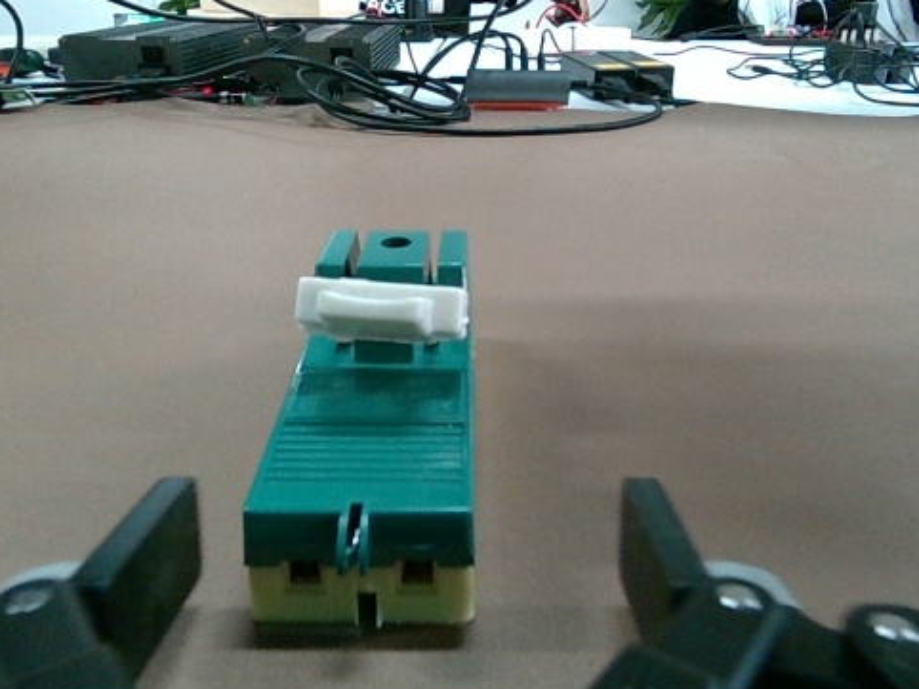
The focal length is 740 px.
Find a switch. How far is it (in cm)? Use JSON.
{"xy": [368, 428], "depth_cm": 15.9}
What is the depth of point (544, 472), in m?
0.192
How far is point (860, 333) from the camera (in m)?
0.264
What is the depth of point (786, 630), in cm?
10.1
